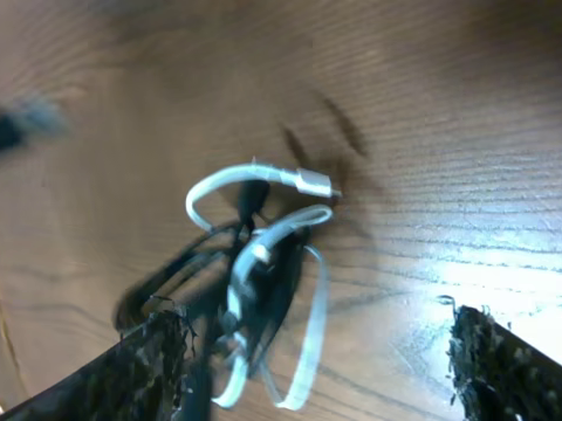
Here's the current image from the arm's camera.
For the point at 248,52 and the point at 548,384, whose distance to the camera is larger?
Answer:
point at 248,52
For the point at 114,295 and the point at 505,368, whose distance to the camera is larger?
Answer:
point at 114,295
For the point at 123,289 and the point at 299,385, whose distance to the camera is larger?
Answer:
point at 123,289
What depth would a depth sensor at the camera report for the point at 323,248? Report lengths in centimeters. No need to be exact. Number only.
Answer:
23
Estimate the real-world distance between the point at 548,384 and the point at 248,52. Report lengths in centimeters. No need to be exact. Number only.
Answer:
23
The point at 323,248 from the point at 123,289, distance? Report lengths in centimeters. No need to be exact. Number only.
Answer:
27
